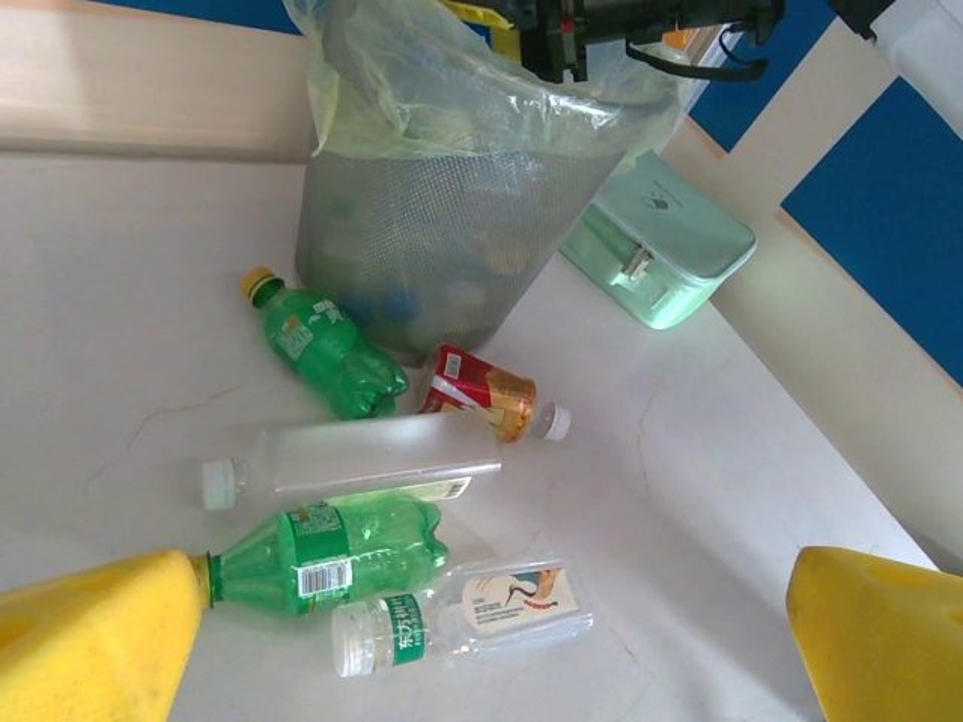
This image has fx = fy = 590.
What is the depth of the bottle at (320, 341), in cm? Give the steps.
Actual span ≈ 5.5 cm
Edge pixels: (294, 368), (345, 317)
Span in pixels = √((345 − 294)² + (368 − 317)²) = 72 px
Depth = focal length × actual span ÷ span in pixels = 590 × 5.5 ÷ 72 = 45.1 cm
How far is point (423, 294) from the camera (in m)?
0.466
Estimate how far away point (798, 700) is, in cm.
47.3
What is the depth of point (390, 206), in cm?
40.7
